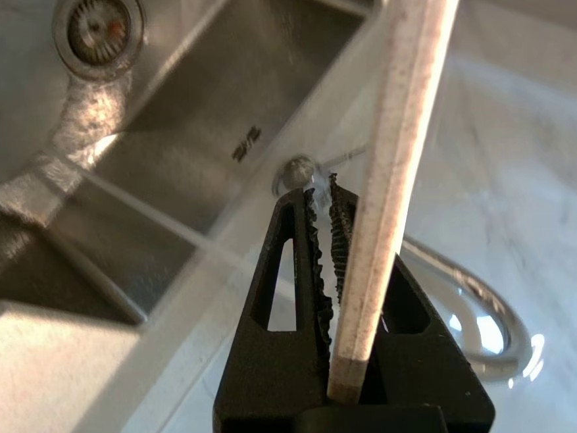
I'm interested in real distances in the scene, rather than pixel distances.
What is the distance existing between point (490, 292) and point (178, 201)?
1.217ft

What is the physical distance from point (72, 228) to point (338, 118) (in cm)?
38.7

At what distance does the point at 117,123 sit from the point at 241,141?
17.2 cm

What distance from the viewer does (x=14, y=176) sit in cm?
47.8

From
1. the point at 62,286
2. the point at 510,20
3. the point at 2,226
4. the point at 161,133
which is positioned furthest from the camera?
the point at 510,20

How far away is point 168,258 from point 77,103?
21.7cm

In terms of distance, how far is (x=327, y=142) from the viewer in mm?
612

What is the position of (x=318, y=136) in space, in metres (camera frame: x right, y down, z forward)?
(0.039, -0.111, 0.587)

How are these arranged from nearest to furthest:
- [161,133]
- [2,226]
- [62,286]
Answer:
[62,286] < [2,226] < [161,133]

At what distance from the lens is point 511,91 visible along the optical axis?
60.2 cm

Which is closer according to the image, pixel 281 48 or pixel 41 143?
pixel 41 143

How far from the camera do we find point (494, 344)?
0.412 metres

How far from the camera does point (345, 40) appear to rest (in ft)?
1.825

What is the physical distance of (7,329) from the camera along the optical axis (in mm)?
301

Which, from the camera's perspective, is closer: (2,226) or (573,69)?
(2,226)

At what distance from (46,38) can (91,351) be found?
0.325 m

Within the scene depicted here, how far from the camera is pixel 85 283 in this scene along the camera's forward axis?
48.2cm

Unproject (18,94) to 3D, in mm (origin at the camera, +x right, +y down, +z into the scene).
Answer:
(-288, -129, 439)

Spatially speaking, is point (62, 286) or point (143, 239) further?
point (143, 239)

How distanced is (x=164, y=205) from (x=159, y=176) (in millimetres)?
41

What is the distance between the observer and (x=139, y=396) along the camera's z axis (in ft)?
1.714

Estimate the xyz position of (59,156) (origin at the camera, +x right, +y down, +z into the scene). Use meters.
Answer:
(-0.284, -0.074, 0.514)

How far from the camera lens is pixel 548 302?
1.635 feet
